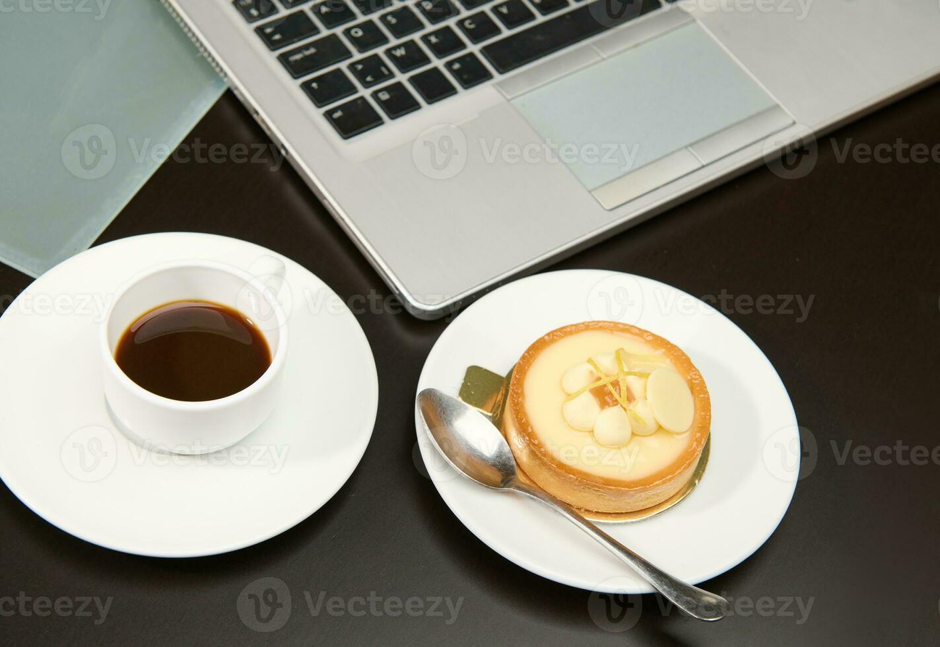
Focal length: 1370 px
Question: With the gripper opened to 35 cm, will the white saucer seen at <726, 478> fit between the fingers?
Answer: Yes.

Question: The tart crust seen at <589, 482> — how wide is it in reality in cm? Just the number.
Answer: 7.6

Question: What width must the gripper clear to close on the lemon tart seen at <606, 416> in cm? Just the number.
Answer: 7.6

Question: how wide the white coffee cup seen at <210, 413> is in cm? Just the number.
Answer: 6.8

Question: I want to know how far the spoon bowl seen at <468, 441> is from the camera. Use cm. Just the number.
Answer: 51.3

